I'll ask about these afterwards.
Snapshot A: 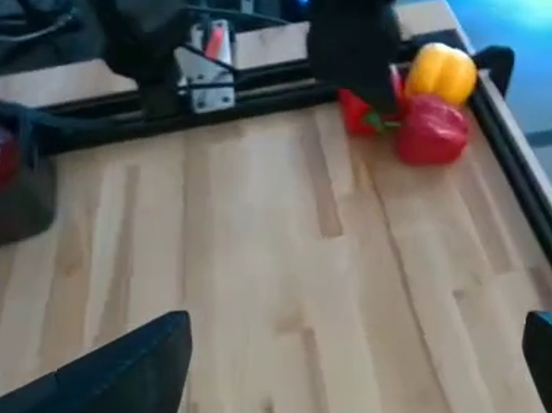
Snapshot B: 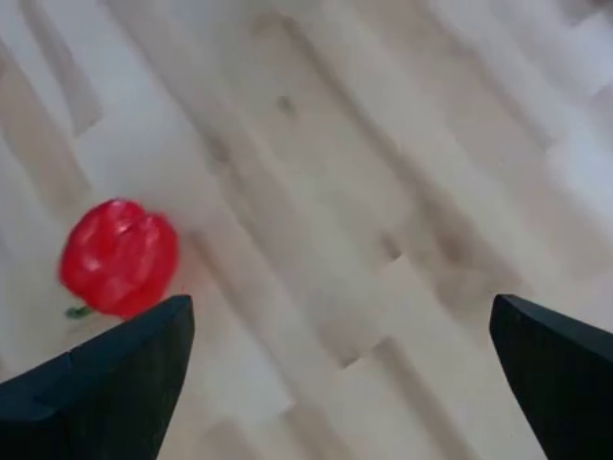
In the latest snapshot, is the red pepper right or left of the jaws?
left

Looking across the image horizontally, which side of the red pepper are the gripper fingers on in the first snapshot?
left

